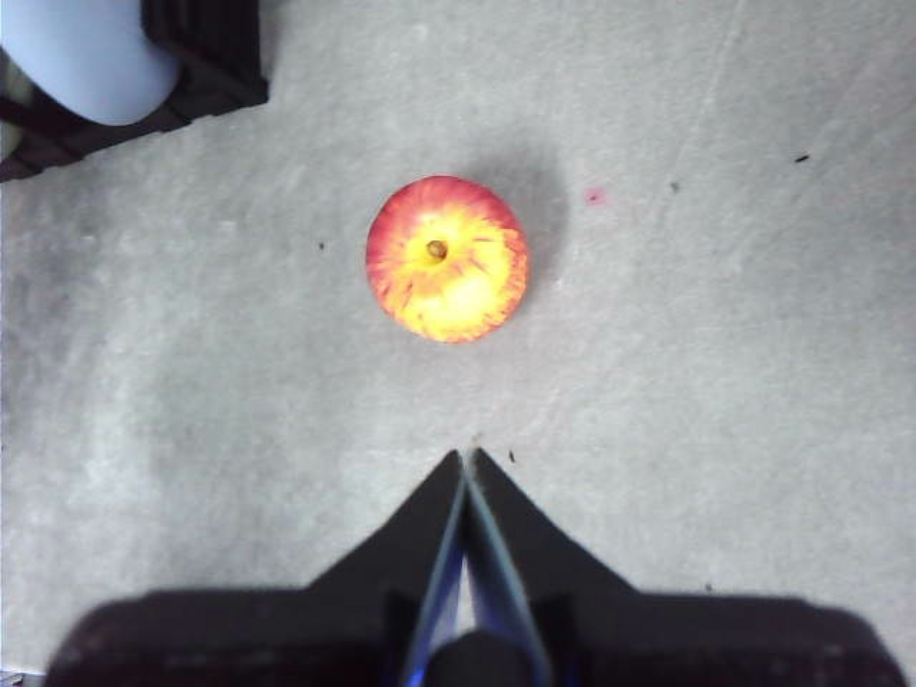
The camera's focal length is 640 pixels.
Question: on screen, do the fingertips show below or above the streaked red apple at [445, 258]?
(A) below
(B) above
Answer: (A)

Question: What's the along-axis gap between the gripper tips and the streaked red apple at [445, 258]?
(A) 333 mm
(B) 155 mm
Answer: (B)

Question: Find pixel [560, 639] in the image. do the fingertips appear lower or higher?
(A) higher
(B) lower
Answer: (A)

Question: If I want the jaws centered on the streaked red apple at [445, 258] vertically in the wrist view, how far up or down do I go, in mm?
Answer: Up 6 mm.

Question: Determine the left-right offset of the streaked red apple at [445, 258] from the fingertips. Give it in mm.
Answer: Left 10 mm.

